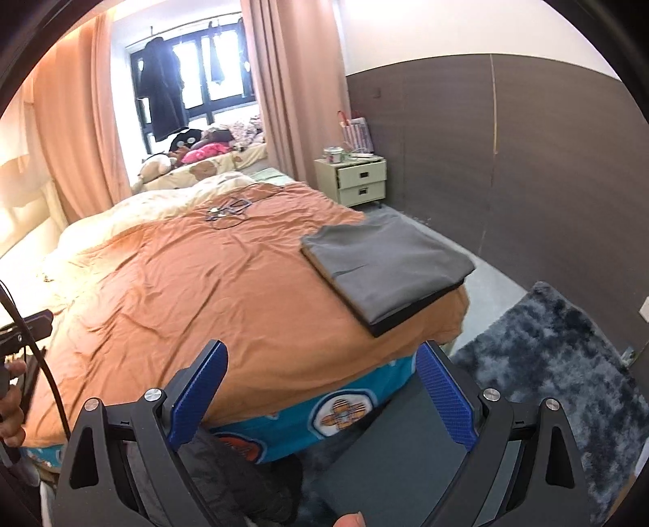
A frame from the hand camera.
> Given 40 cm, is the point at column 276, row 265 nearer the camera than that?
no
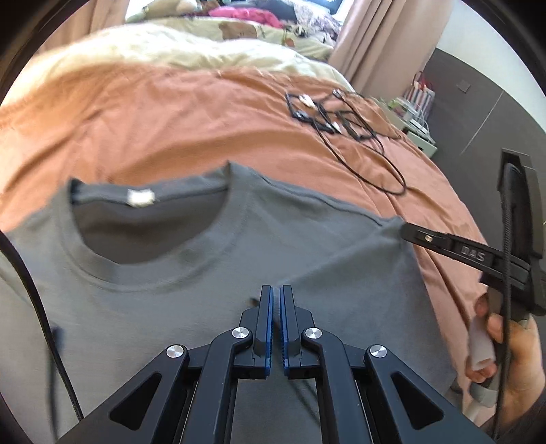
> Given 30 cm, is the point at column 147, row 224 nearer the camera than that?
yes
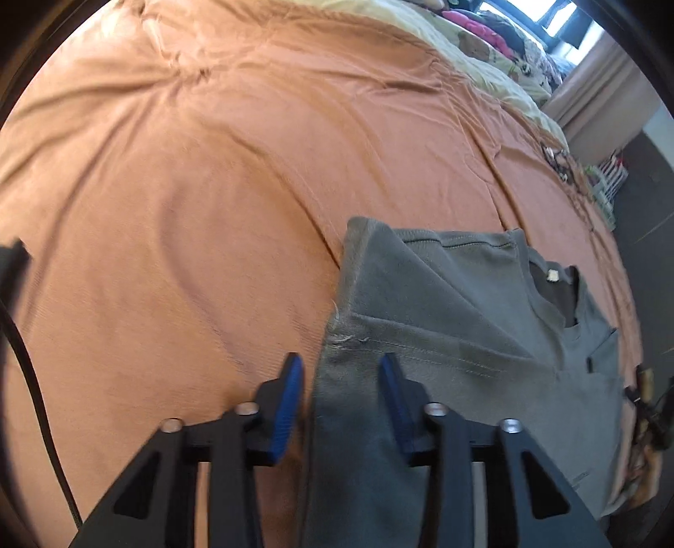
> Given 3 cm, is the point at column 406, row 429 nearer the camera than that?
no
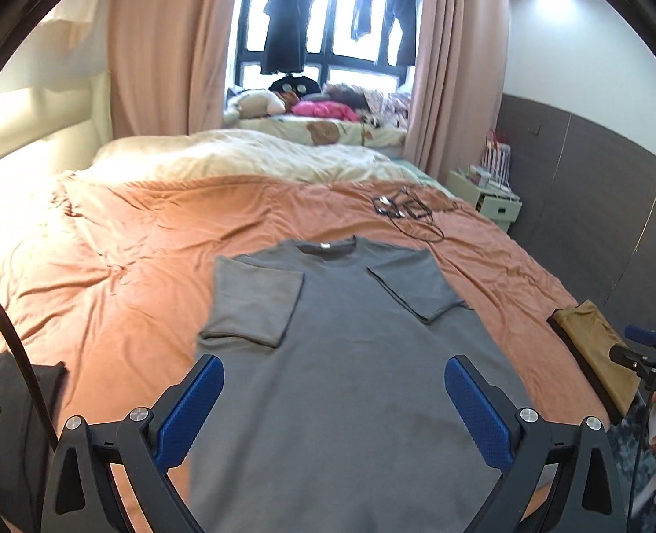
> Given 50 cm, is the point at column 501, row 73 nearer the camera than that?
no
